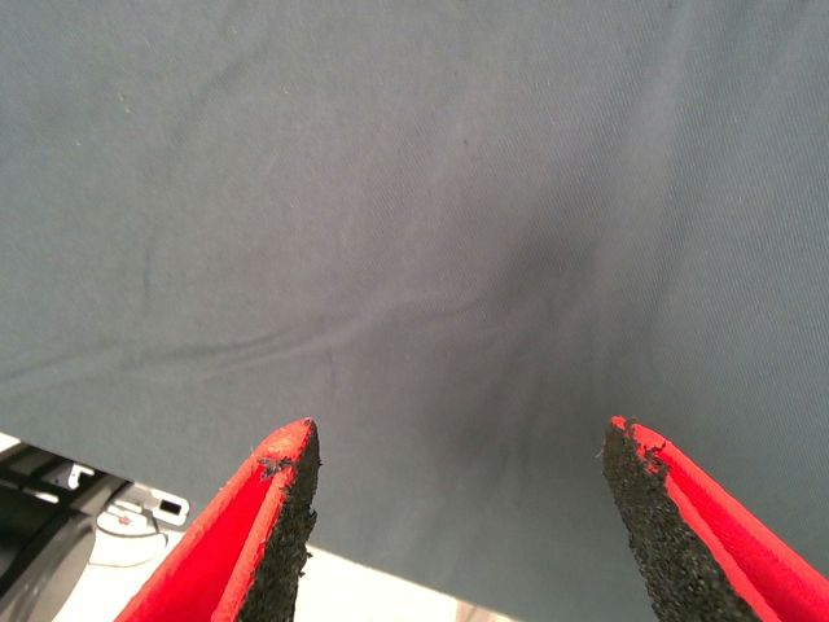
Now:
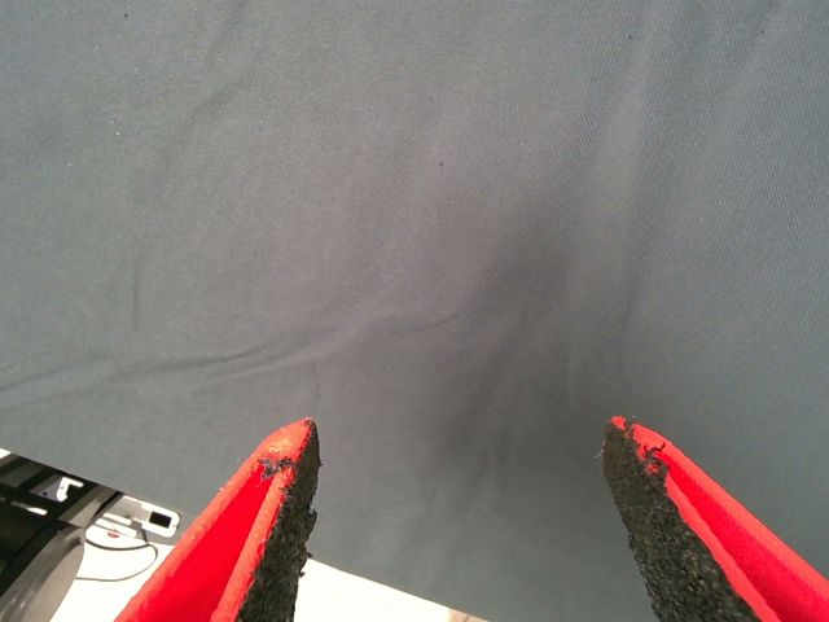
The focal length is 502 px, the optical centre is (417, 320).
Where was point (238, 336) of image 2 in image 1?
[253, 322]
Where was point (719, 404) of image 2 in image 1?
[752, 397]
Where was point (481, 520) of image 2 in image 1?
[501, 514]
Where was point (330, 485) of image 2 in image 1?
[346, 476]
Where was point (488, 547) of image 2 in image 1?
[508, 542]
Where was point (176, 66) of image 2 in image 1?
[188, 38]
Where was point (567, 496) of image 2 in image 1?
[591, 491]
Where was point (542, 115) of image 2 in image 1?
[573, 90]
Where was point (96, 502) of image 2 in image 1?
[107, 489]
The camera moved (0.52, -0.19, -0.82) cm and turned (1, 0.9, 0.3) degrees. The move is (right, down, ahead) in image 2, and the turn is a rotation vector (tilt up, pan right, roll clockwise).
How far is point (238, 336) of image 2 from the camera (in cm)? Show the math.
Match in image 1: (253, 322)
Lens distortion: small
With the camera's turn undone = (253, 322) rotated by (-1, -0.9, -0.3) degrees = (244, 332)
Parallax in x = 244 - 238 = 6 px, too small to triangulate
Estimated depth ≈ 20.5 cm
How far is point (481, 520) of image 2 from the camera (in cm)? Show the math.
Match in image 1: (501, 514)
Lens distortion: small
With the camera's turn undone = (501, 514) rotated by (-1, -0.9, -0.3) degrees = (495, 523)
Parallax in x = 495 - 481 = 14 px
Pixels from centre = 495 - 417 = 78 px
Depth = (focal length * move right - pixels from centre * move ahead) / parallax = (502 * 0.52 - 78 * (-0.82)) / 14 = (261.04 - (-63.96)) / 14 = 325 / 14 = 23.2 cm
